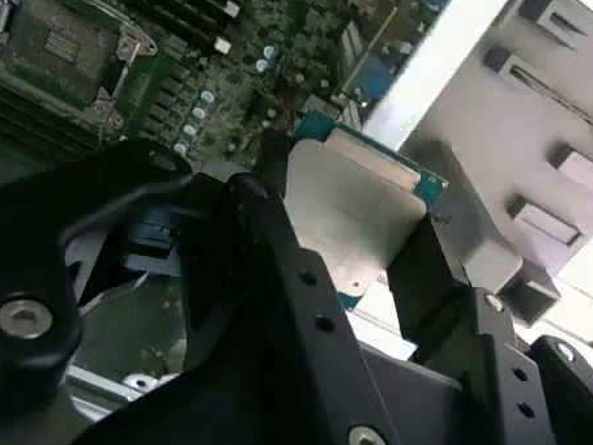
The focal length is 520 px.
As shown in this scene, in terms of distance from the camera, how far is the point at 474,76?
0.337m

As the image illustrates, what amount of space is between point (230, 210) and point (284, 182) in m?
0.024

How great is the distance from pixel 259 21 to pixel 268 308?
272 mm

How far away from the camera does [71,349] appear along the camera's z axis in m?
0.062

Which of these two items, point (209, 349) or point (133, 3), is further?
point (133, 3)

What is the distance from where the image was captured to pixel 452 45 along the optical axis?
0.568 feet

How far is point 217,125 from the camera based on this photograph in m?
0.350

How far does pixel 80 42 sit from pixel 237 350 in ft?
0.999

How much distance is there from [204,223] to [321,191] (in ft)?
0.146

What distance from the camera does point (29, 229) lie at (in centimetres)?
7.5

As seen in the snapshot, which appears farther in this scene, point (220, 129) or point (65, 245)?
point (220, 129)

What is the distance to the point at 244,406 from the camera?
0.069 m

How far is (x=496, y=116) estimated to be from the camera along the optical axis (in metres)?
0.350

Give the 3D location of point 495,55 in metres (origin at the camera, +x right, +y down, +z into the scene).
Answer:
(0.128, -0.107, 0.326)

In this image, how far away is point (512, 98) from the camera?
34.3cm

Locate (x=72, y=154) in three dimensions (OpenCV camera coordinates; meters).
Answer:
(-0.155, -0.047, 0.361)

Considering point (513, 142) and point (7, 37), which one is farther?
point (513, 142)
